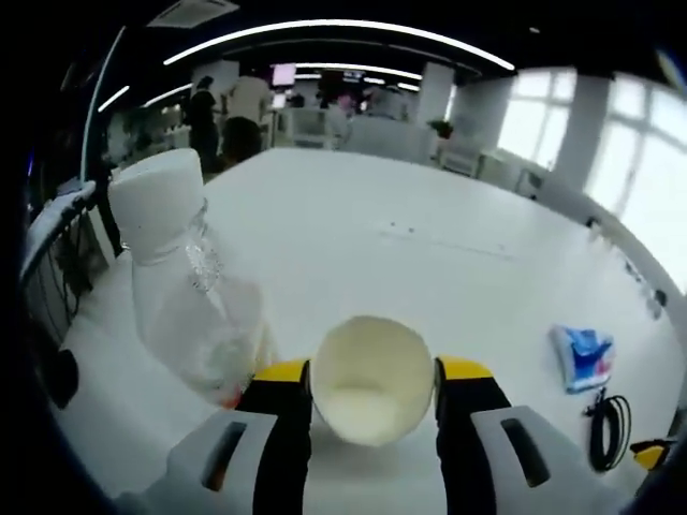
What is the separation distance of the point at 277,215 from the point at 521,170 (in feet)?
10.39

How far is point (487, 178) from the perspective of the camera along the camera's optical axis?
2656 mm

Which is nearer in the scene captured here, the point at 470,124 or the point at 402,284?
the point at 402,284

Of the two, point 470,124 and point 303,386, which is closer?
point 303,386

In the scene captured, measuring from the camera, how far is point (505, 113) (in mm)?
2907

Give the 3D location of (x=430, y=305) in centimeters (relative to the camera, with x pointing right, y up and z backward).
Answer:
(7.7, -4.9, -26.1)

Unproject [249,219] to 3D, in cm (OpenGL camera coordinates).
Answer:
(-20.1, 7.7, -35.2)

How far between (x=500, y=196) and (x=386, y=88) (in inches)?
77.74

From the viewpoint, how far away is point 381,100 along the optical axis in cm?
195.1

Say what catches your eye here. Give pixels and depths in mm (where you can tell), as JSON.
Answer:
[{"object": "white table", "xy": [430, 246], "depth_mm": 363}, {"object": "coil", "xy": [608, 429]}, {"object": "clear plastic bottle", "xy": [191, 307]}, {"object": "white cap", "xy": [159, 202]}, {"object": "cream cup", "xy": [370, 374]}, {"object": "packet", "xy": [583, 356]}]

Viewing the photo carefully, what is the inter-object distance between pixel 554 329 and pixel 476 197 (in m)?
0.51

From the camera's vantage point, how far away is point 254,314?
0.283 ft

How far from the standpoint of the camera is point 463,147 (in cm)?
254.7

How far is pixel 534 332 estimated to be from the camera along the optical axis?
0.24 meters

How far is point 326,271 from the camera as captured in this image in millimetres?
279

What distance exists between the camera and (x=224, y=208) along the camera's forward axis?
1.221 ft

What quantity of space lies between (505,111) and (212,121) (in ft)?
15.61

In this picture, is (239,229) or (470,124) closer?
(239,229)
